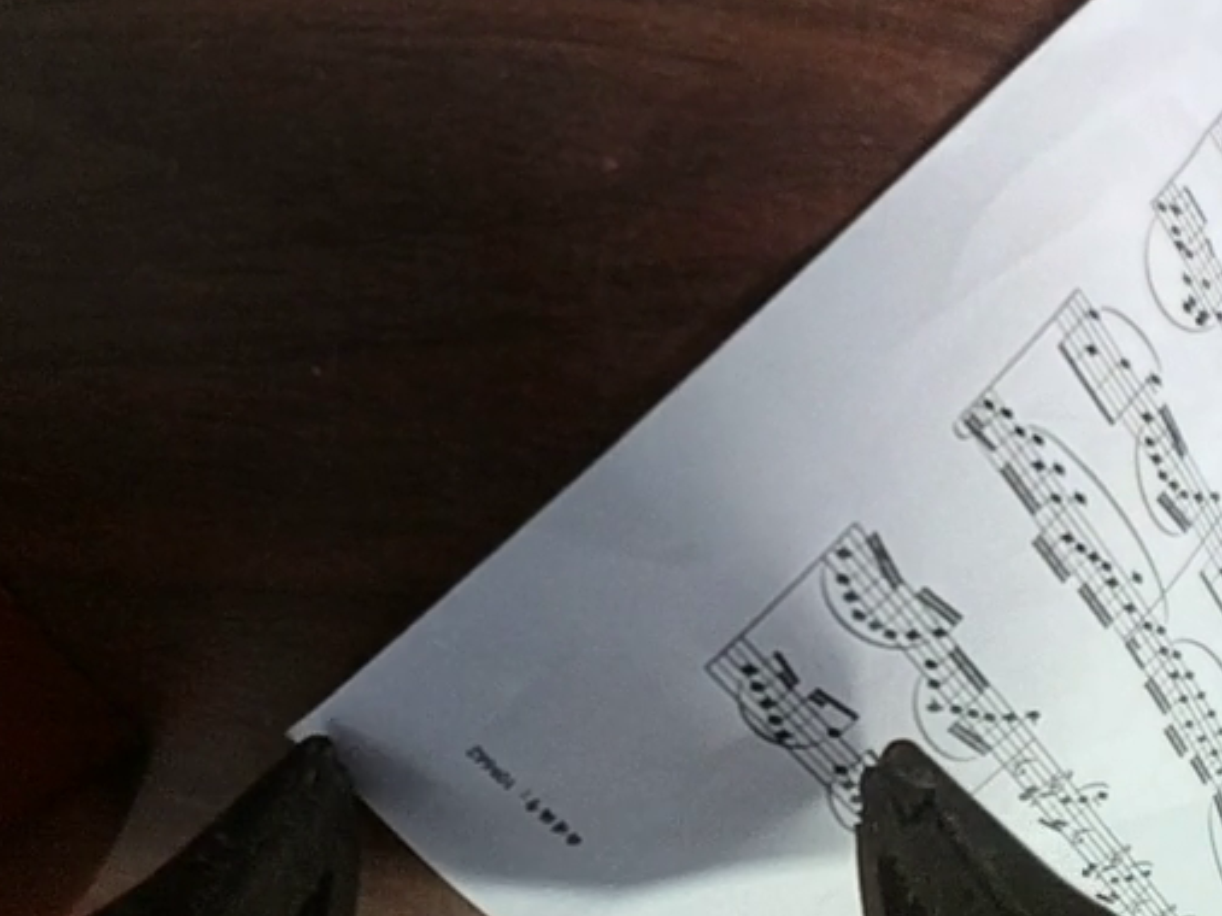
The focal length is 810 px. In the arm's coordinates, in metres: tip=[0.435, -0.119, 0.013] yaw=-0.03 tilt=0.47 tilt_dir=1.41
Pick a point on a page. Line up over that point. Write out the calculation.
Page: pixel (1001, 495)
Where the gripper would land: (609, 778)
Offset right in the picture ~ 0.053 m
Offset up in the picture ~ 0.037 m
Picture right, in the arm's axes = (cos(yaw), sin(yaw)) = (cos(-0.03), sin(-0.03)) = (1.000, -0.030)
Picture up, in the arm's axes = (-sin(yaw), cos(yaw)) = (0.030, 1.000)
Move = offset right * picture right + offset up * picture up = 0.053 * (1.000, -0.030) + 0.037 * (0.030, 1.000) = (0.054, 0.035) m
Goal = tip + move = (0.435, -0.119) + (0.054, 0.035) = (0.489, -0.084) m
Length of the move = sqrt(0.054**2 + 0.035**2) = 0.064 m
Lined up before moving (within 0.02 m)? 0.064 >= 0.02, so no
